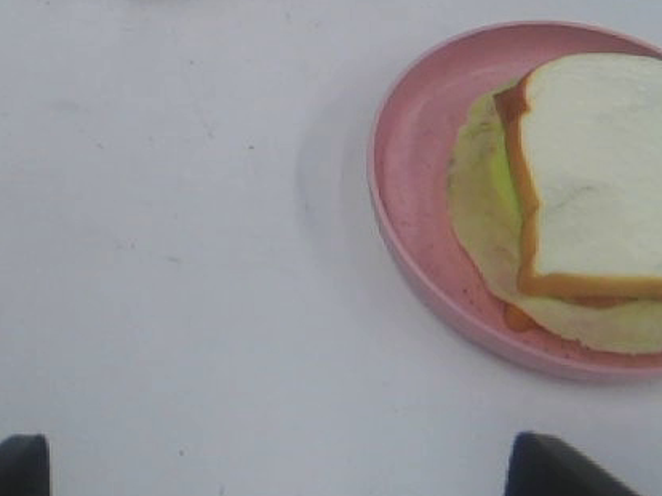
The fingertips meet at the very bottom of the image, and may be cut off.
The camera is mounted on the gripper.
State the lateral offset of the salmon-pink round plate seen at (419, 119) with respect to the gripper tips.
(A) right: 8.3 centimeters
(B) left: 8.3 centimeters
(A)

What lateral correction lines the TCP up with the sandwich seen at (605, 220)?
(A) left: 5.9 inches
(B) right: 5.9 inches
(B)

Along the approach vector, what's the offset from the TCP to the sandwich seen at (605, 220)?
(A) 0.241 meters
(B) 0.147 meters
(A)

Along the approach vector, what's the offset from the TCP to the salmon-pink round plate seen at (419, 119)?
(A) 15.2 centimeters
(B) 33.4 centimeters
(B)

